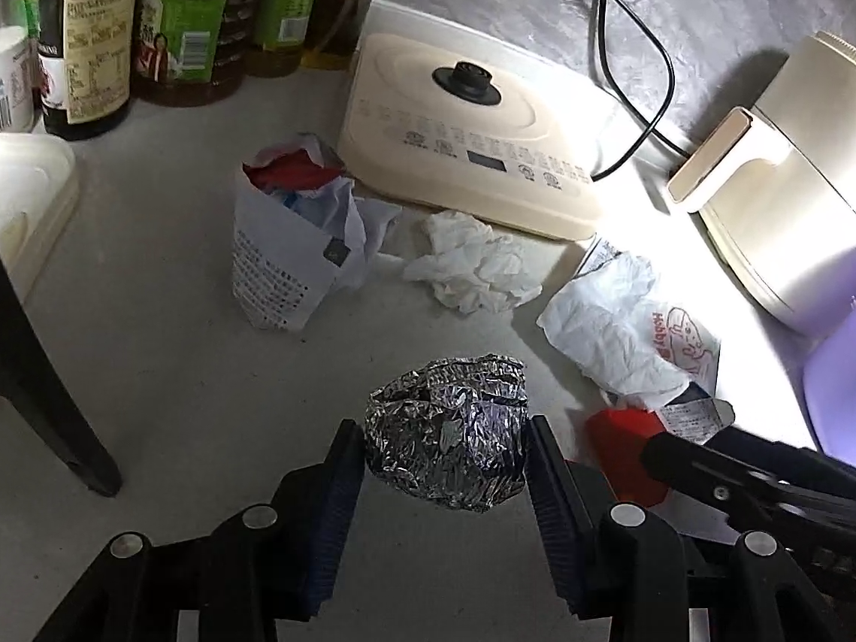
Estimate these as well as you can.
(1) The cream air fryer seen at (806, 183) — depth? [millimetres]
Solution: 286 mm
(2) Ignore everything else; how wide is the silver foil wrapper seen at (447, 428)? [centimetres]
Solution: 3.8 cm
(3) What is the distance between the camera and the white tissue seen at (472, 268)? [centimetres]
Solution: 21.7 cm
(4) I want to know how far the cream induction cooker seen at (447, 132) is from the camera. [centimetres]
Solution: 26.6 cm
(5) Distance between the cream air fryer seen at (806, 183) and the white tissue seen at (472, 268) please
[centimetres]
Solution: 31.3 cm
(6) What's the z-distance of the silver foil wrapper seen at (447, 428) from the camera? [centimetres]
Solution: 10.3 cm
